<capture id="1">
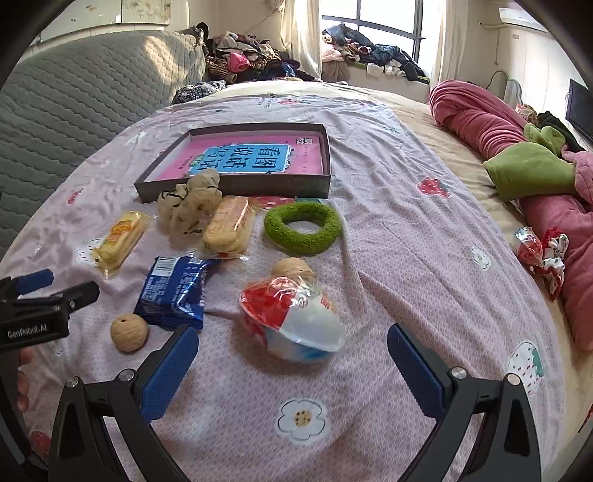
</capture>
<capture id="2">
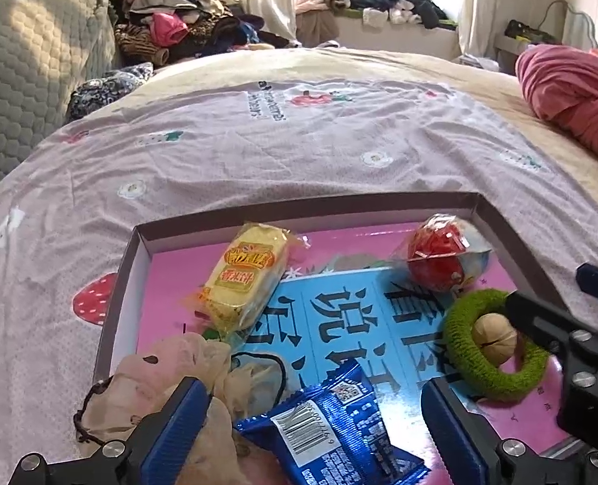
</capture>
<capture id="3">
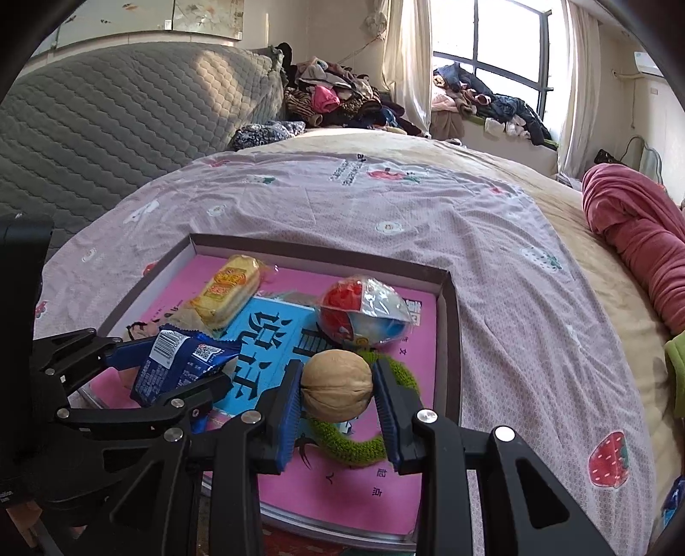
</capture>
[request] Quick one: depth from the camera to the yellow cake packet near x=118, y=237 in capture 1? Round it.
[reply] 20cm.
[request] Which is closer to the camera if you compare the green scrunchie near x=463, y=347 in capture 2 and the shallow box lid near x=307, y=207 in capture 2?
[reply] The green scrunchie.
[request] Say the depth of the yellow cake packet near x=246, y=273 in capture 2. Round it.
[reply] 20cm.
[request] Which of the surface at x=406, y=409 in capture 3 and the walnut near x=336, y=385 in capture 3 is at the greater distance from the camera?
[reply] The walnut near x=336, y=385 in capture 3.
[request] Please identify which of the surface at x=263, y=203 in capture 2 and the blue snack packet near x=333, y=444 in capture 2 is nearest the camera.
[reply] The blue snack packet near x=333, y=444 in capture 2.
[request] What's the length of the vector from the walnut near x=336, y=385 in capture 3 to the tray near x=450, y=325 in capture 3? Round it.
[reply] 13cm.
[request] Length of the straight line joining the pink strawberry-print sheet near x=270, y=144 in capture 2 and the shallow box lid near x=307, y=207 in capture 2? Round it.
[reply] 16cm.
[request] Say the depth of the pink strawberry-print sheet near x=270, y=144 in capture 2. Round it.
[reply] 38cm.
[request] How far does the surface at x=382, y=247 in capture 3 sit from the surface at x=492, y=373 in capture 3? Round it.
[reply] 19cm.
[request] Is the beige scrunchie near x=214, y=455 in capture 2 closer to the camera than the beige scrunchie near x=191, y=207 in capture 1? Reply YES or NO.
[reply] YES.
